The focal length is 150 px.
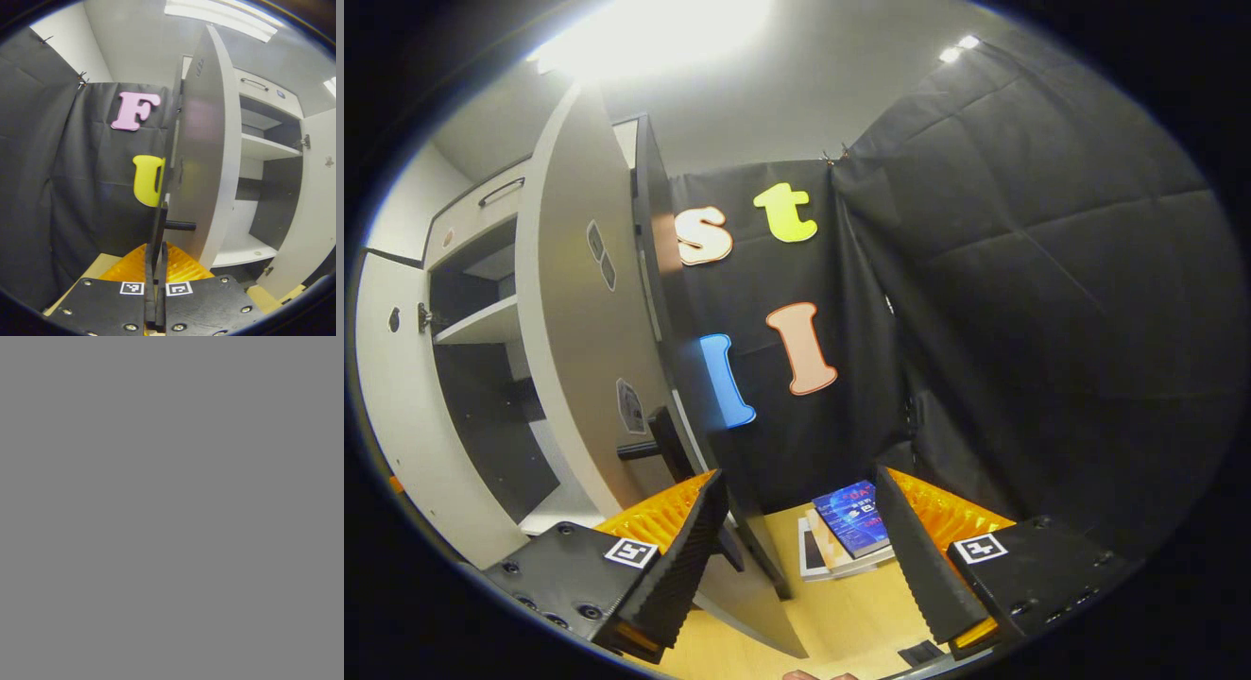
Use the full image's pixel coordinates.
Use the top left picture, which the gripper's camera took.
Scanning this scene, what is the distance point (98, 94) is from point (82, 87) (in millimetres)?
188

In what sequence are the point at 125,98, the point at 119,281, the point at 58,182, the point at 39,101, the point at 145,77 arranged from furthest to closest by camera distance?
the point at 145,77
the point at 125,98
the point at 58,182
the point at 39,101
the point at 119,281

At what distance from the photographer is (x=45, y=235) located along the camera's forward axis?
1.902 ft

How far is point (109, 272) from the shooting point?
0.240 feet

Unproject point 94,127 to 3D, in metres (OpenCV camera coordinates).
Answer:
(-0.453, -0.294, 0.816)

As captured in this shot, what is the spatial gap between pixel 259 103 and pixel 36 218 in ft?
3.90

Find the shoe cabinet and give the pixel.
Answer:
(263, 149)

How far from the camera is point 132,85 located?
905 millimetres

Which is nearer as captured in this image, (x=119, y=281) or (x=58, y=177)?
(x=119, y=281)

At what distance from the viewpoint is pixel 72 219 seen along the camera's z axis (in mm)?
737

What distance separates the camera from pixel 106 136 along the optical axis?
0.82 meters

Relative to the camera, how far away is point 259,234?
1.919ft

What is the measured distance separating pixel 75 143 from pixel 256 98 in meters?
0.95

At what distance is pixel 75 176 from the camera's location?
765mm

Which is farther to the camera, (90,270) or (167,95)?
(167,95)

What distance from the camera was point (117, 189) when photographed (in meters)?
0.80

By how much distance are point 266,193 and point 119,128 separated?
3.022 feet

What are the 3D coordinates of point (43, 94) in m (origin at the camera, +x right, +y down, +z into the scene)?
(-0.695, -0.487, 0.521)
